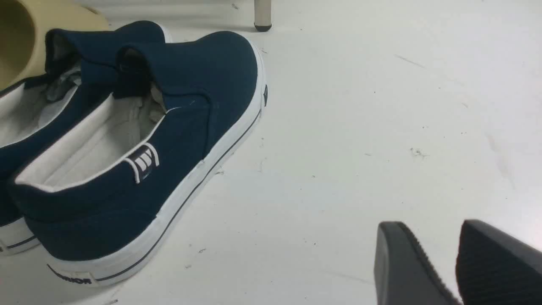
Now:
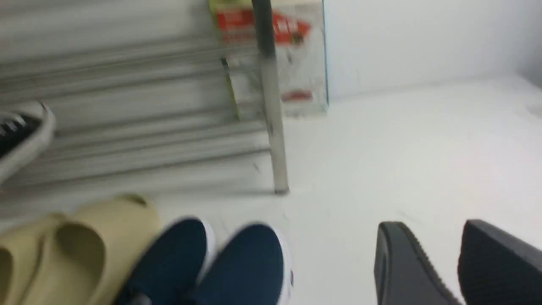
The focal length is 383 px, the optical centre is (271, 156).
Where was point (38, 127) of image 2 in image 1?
out of view
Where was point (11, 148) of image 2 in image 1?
out of view
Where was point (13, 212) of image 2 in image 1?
out of view
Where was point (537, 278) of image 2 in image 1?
on the gripper
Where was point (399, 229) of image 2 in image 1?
on the gripper
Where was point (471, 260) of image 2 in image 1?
on the gripper
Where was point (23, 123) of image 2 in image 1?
out of view
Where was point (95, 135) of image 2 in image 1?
out of view
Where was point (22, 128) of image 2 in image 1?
out of view
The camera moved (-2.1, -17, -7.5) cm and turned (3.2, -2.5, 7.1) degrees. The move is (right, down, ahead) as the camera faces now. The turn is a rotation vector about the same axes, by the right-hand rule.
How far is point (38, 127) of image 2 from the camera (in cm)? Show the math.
In image 1: out of view, so can't triangulate
Depth ~ 48.3 cm
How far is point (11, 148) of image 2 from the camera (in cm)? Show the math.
In image 1: out of view, so can't triangulate
Depth ~ 45.2 cm
